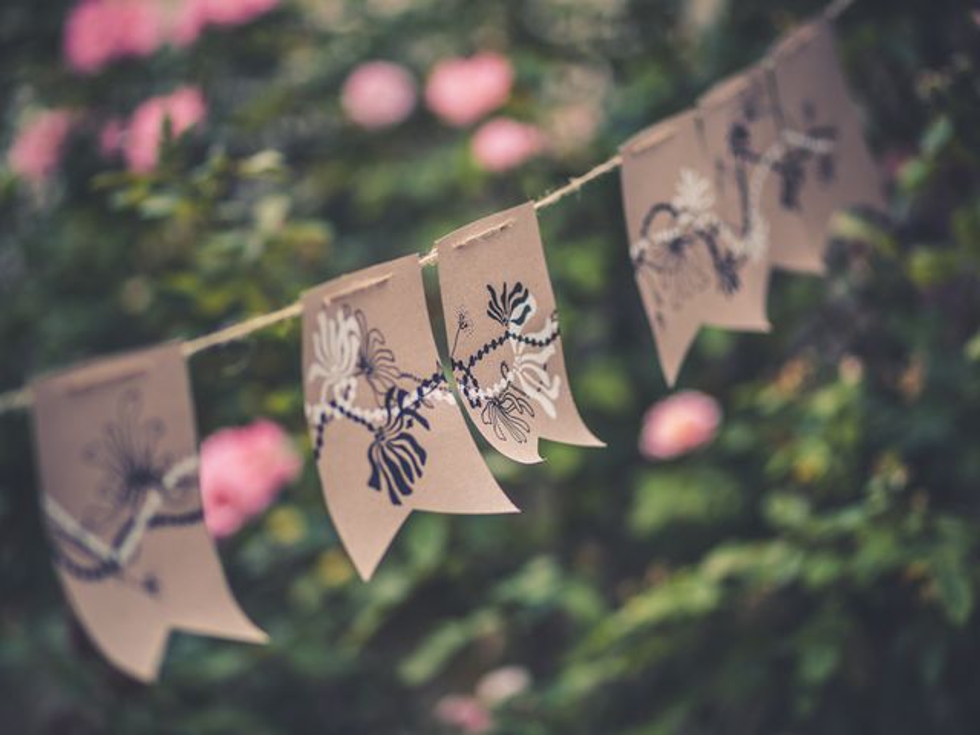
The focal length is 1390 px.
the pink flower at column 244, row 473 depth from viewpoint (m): 0.963
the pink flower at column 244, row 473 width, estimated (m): 0.086
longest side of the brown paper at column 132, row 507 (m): 0.148
